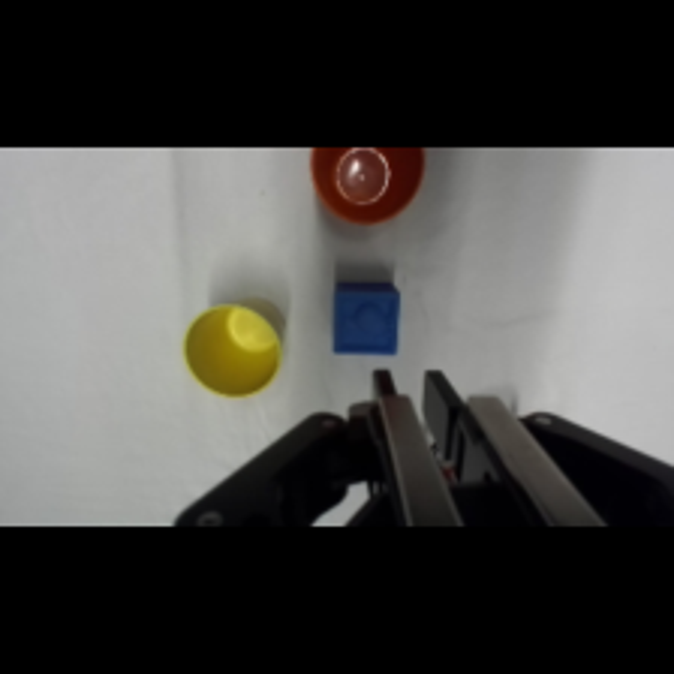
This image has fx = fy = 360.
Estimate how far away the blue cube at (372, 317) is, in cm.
32.0
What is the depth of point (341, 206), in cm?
32.3
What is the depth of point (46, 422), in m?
0.407
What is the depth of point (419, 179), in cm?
27.0
